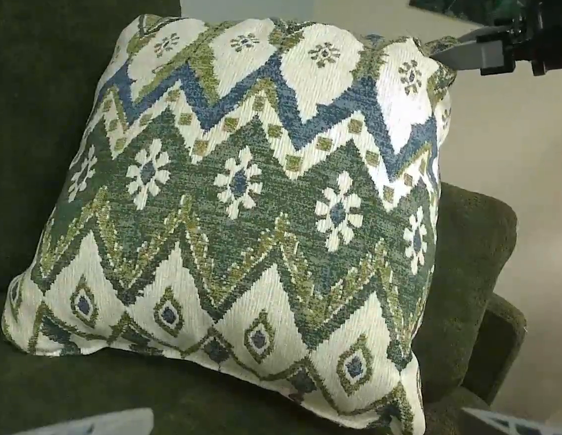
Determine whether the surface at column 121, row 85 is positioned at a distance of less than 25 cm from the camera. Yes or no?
No

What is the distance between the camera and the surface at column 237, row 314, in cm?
Approx. 39.8 cm

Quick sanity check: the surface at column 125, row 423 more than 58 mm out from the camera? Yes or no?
Yes

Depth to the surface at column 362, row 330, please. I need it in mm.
Approx. 383 mm

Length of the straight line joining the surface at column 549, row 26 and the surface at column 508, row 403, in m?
Approx. 1.389 m

